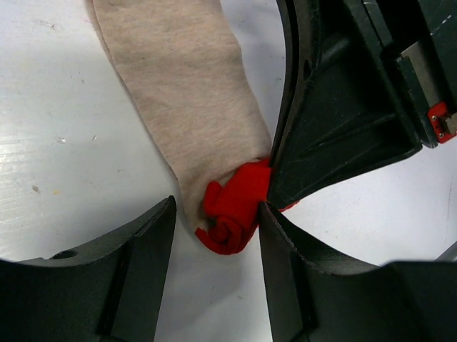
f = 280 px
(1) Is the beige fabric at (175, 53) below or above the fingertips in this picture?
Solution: above
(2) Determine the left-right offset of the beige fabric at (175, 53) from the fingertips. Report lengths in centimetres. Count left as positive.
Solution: +2.6
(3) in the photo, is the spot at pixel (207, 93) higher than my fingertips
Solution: yes
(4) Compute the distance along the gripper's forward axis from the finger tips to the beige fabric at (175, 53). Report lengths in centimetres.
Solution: 7.8
